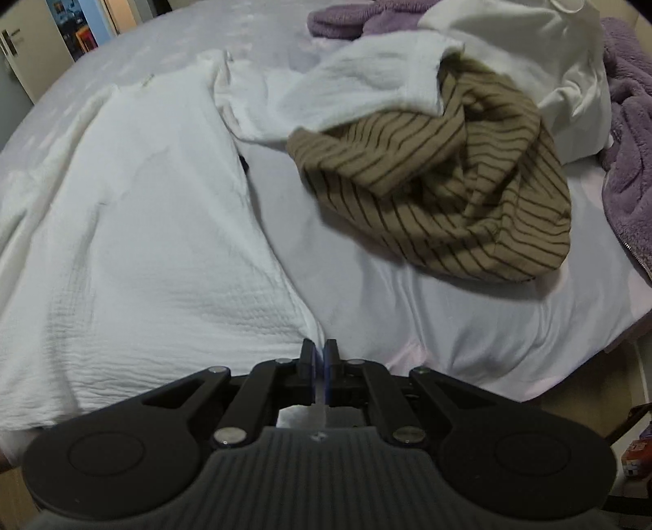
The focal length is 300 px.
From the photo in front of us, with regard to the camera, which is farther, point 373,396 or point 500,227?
point 500,227

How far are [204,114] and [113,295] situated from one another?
25.5 centimetres

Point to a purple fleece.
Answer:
(627,142)

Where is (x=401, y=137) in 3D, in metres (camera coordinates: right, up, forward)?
(0.056, 0.099, 0.197)

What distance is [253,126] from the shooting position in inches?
13.02

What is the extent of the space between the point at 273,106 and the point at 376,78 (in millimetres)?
155

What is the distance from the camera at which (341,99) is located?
0.252 m

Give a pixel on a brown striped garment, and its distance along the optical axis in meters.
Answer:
(456, 192), 0.211 meters

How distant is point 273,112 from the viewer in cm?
31.9

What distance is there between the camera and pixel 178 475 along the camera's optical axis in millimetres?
42

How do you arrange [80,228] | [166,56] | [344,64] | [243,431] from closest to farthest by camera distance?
1. [243,431]
2. [344,64]
3. [80,228]
4. [166,56]

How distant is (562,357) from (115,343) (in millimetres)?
407

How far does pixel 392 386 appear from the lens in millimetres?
83

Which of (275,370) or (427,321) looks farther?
(427,321)

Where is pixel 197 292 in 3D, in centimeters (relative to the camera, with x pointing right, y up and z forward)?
(-10.2, -1.3, 23.4)

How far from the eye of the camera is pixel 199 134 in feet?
1.063

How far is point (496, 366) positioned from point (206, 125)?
40.9 centimetres

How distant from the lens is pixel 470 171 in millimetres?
211

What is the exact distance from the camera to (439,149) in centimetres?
19.2
